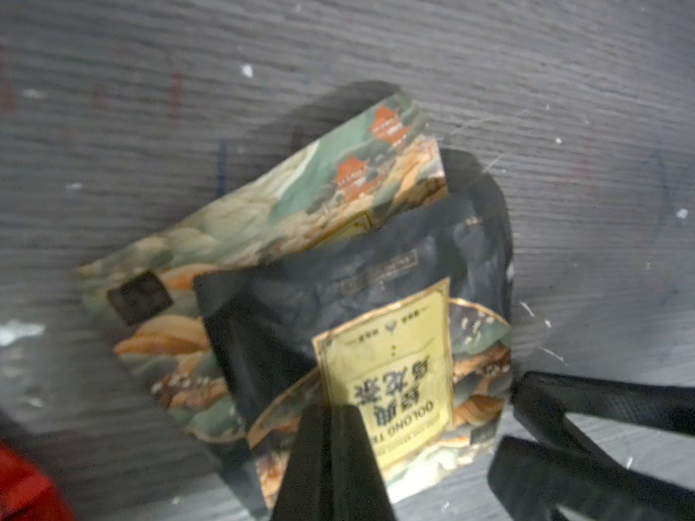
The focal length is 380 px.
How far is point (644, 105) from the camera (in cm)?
11.7
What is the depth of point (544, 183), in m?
0.11
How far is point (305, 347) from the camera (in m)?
0.08
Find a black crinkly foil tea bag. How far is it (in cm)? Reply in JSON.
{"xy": [371, 322], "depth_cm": 8.6}
